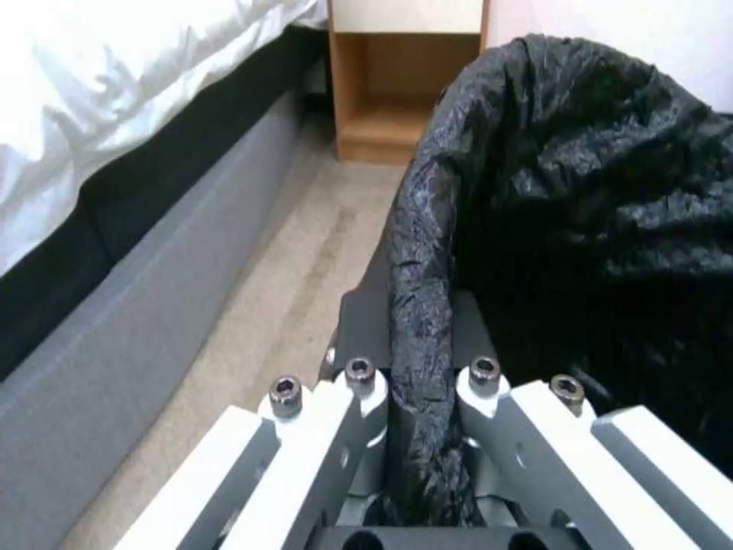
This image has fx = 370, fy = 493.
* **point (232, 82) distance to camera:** 71.8 centimeters
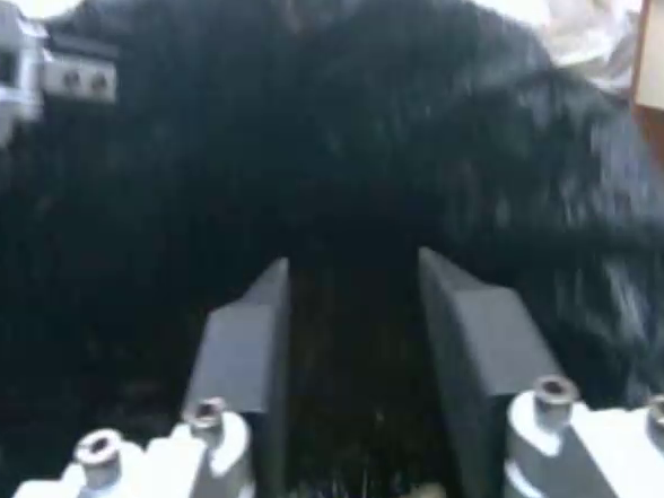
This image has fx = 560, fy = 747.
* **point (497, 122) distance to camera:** 20.2 centimeters
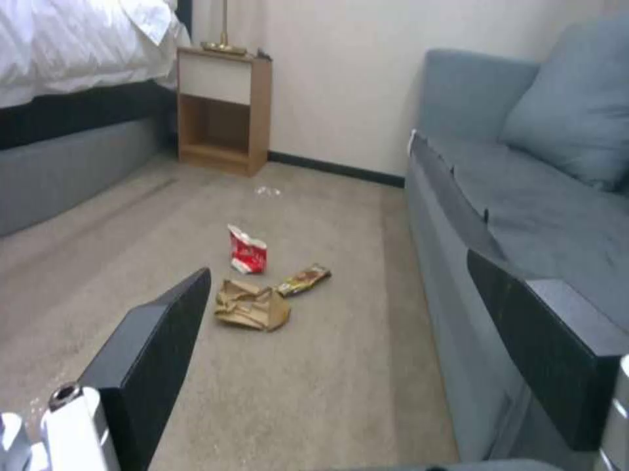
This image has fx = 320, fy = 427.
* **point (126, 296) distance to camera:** 80.1 centimeters
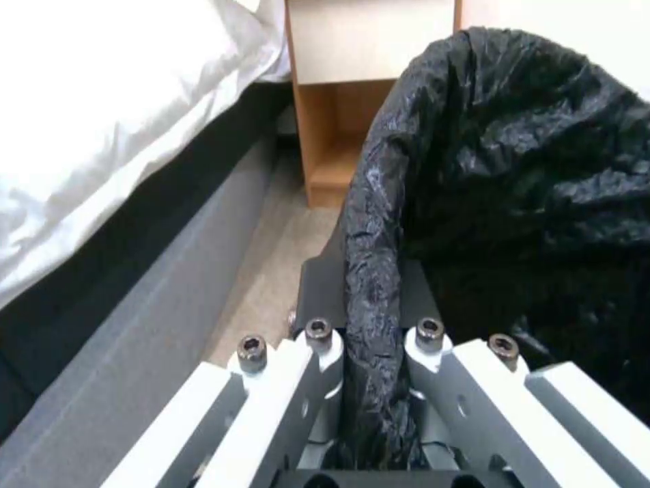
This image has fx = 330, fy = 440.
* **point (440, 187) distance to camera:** 16.3 centimeters
